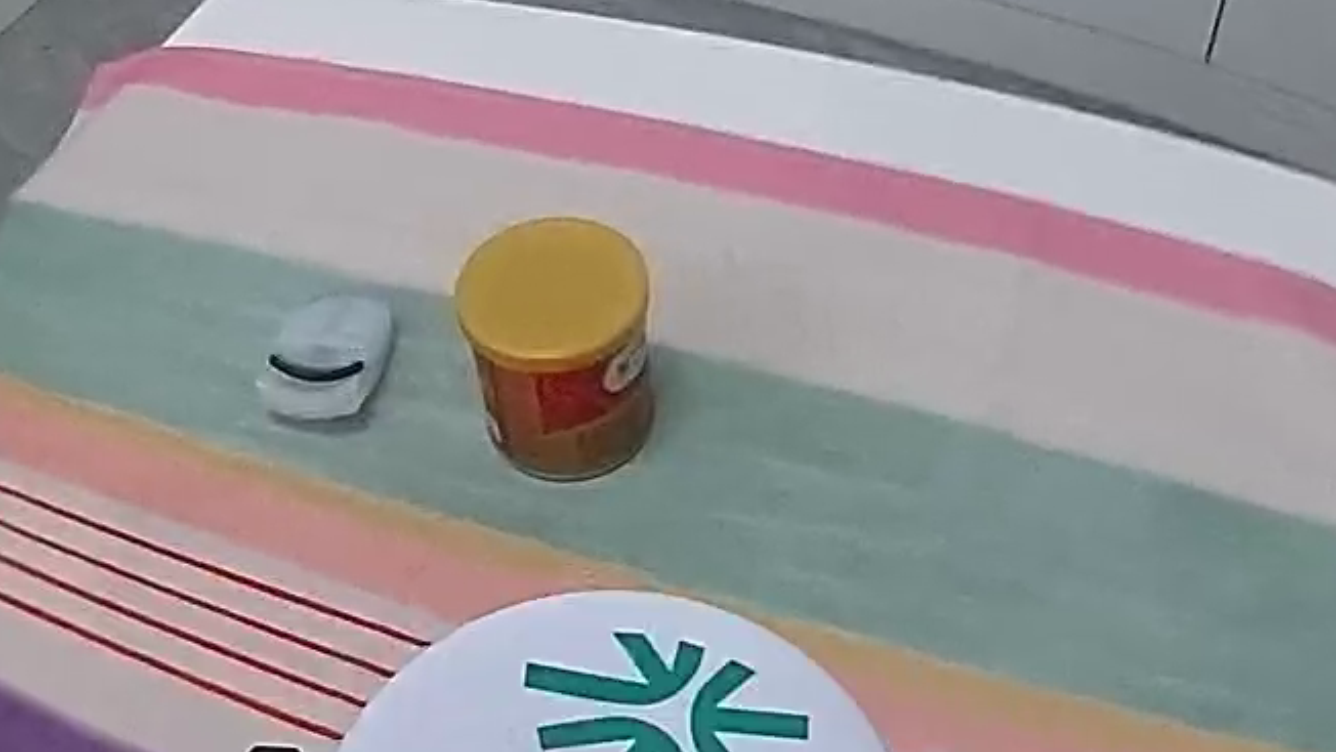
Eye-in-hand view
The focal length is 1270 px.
[request] If a marble started at the striped cloth near <1056, 474> and rolled straight toward the left edge of the photo, would it cross the photo's centre line?
[reply] Yes
[request] Of the two upright gridlines in a rule-of-thirds overlay, which one, left or right, is closer to the striped cloth near <1056, 474>?
[reply] Right
